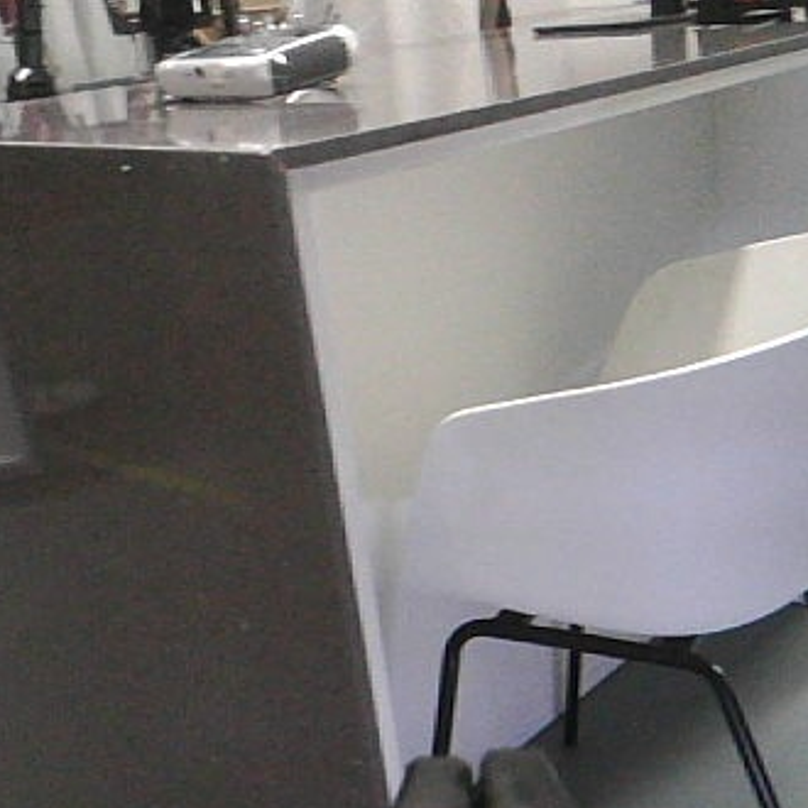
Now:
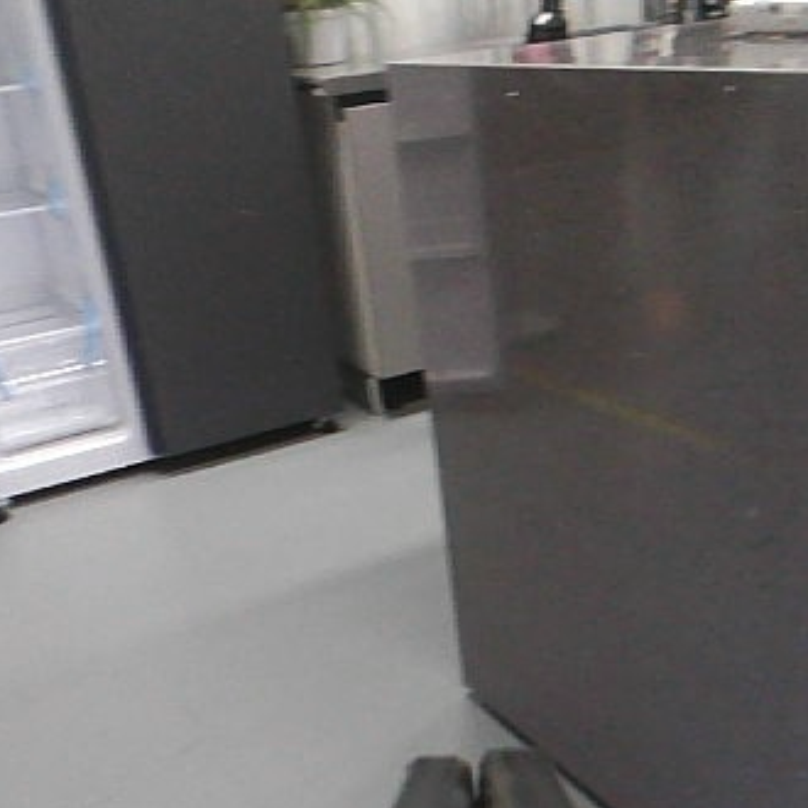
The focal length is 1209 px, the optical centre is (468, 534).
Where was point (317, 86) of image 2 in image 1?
out of view
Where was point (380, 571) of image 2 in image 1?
out of view
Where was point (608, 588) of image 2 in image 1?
[120, 713]
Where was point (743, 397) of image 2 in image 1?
[212, 499]
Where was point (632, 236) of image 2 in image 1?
[67, 329]
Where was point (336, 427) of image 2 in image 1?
out of view
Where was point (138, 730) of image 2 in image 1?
out of view
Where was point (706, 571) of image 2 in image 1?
[212, 686]
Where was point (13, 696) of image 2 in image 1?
out of view
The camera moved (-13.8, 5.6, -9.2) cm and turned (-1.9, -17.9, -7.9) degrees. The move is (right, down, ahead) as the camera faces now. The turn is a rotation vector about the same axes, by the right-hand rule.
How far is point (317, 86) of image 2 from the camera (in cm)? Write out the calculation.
In image 1: out of view, so can't triangulate
Depth ≈ 278.4 cm
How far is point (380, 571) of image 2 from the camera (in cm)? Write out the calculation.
In image 1: out of view, so can't triangulate
Depth ≈ 226.9 cm
